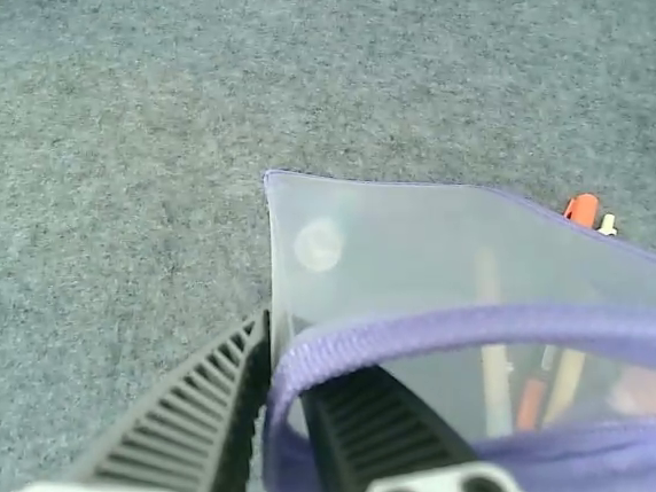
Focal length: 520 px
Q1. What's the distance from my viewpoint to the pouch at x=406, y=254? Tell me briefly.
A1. About 264 mm from the camera.

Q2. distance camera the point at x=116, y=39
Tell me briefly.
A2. Around 331 mm.

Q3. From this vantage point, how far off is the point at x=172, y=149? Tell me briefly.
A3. It's 306 mm away.

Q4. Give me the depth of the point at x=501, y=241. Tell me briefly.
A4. I'd estimate 280 mm.

